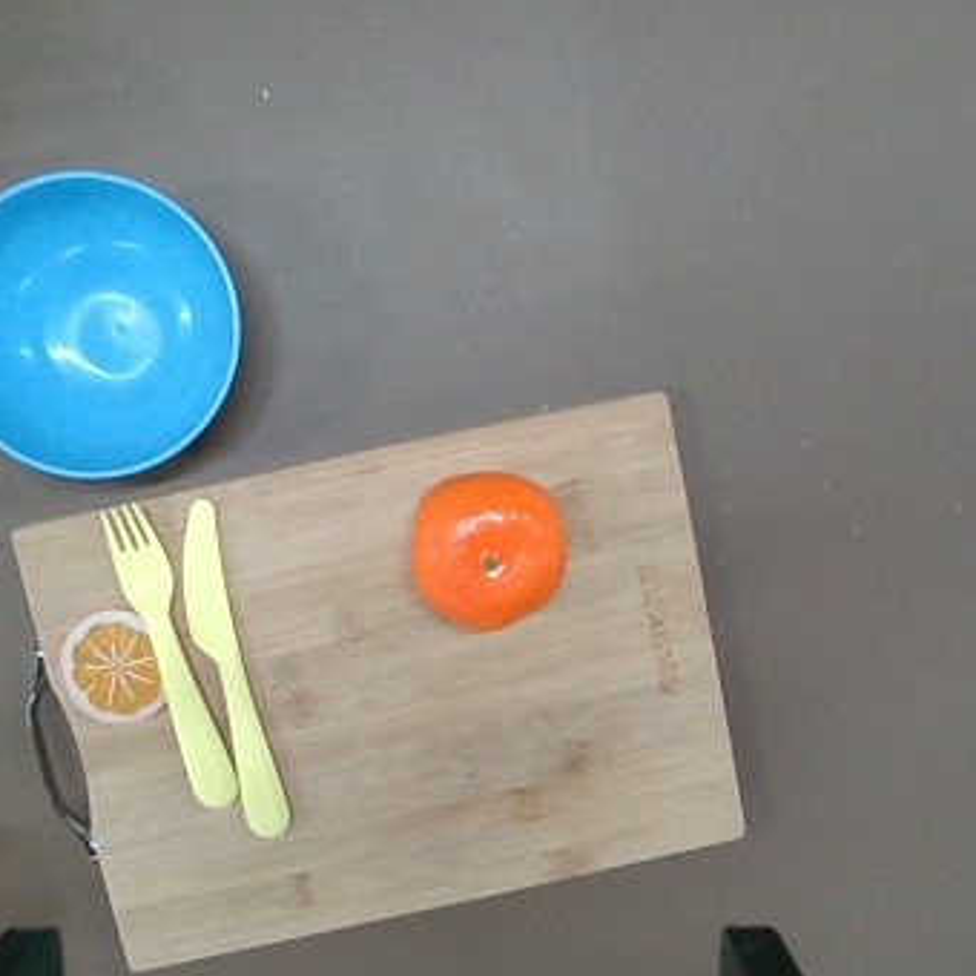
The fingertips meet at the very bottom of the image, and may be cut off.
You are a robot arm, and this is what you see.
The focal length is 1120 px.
<question>Figure out the distance from the fingertips to the orange at (492, 546). Measure in inches.</question>
<answer>13.4</answer>
<question>How far do the fingertips need to slide left or right to match up with the wooden cutting board at (460, 765), in inches? Positive means left.</question>
<answer>-0.3</answer>
<question>depth of the wooden cutting board at (460, 765)
Measure in inches.</question>
<answer>22.3</answer>
